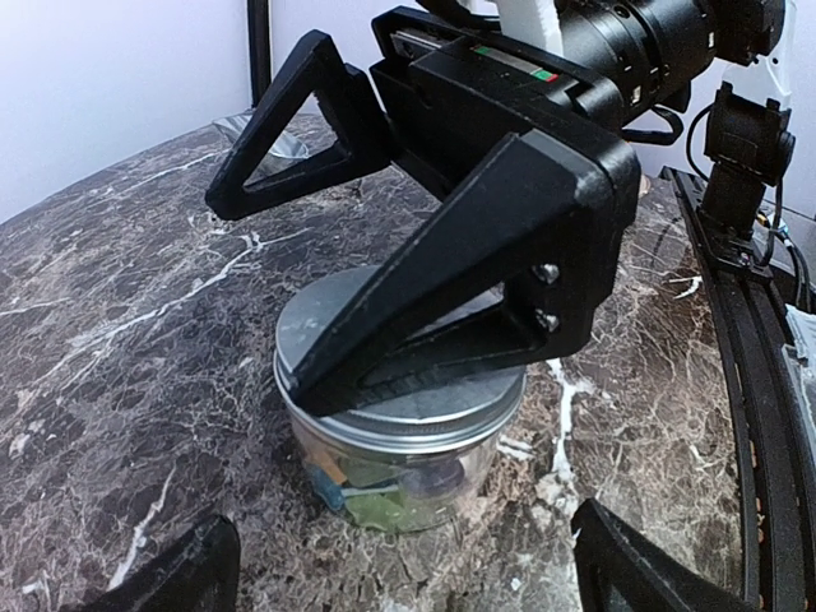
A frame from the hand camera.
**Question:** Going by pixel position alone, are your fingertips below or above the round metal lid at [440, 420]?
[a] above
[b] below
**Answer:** [b]

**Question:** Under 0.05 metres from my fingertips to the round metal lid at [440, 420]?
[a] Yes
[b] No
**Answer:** [a]

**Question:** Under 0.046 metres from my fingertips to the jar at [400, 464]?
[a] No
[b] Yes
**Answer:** [b]

